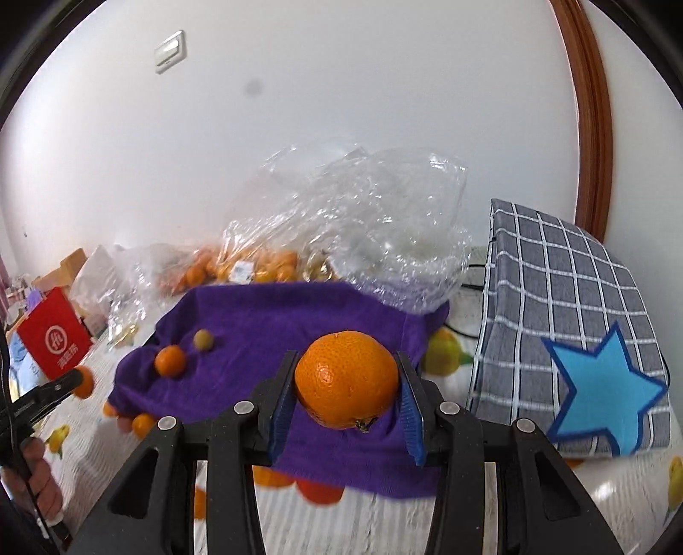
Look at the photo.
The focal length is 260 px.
Q1. Which has the larger distance to the camera, pixel (421, 332) or pixel (357, 100)?
A1. Pixel (357, 100).

Q2. Give a pixel on the grey checked box, and its distance along the optical axis in mm. If it isn't there, say none.
A2. (568, 325), 199 millimeters

Q3. How far off is pixel (145, 167) from whoever took this picture? Roughly is fine.
A3. 436 millimeters.

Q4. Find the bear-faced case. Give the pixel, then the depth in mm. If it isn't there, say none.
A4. none

